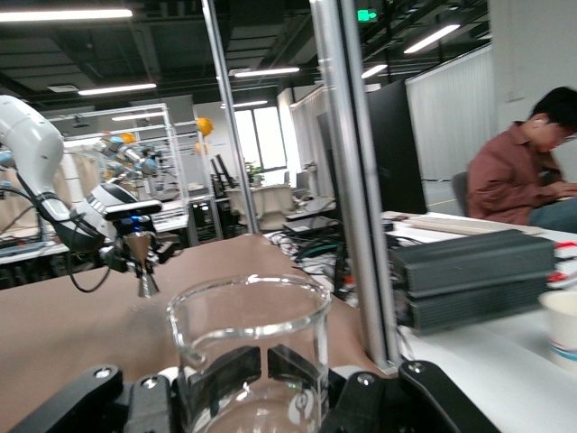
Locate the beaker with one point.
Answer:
(248,346)

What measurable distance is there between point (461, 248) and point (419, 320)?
0.15 m

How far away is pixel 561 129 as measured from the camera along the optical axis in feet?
4.88

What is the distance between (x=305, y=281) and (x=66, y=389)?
0.09 metres

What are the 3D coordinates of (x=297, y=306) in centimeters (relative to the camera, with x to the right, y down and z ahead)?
(0.3, 3.5, 13.9)

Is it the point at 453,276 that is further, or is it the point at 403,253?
the point at 403,253

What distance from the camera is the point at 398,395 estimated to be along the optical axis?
102 millimetres

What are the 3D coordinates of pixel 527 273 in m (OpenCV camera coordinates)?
(0.393, 0.092, 0.572)

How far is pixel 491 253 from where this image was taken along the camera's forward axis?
0.58 metres

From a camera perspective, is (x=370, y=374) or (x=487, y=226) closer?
(x=370, y=374)

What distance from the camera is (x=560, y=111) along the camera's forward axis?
1.46m

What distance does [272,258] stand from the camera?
1.16m

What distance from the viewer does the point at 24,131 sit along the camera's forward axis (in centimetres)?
65.3

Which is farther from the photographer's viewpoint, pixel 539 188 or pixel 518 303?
pixel 539 188

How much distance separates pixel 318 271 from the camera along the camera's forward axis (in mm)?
964

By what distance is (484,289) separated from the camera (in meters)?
0.58

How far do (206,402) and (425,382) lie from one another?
0.06 m

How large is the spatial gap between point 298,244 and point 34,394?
0.81 metres
